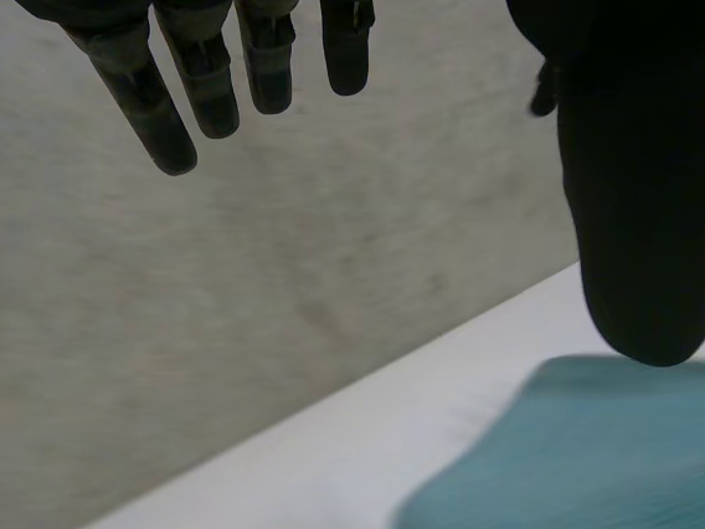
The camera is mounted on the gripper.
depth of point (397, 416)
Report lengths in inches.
20.0 inches
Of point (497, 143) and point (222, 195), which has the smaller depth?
point (222, 195)
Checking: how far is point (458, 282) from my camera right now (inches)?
27.9 inches
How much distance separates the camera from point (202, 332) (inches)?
22.4 inches
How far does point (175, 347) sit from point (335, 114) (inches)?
13.9 inches
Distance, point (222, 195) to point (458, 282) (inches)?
13.8 inches
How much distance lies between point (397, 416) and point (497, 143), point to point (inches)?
17.9 inches
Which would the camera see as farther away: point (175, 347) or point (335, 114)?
point (335, 114)
